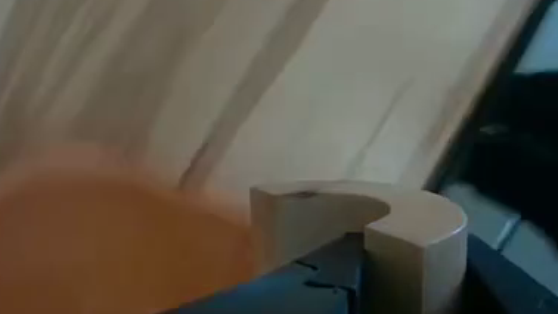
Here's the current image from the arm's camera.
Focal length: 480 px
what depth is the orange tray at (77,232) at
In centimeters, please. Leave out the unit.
21.1
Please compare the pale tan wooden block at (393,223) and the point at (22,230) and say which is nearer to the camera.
pale tan wooden block at (393,223)
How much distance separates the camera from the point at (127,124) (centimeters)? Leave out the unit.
20.8
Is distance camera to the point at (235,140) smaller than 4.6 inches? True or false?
False.
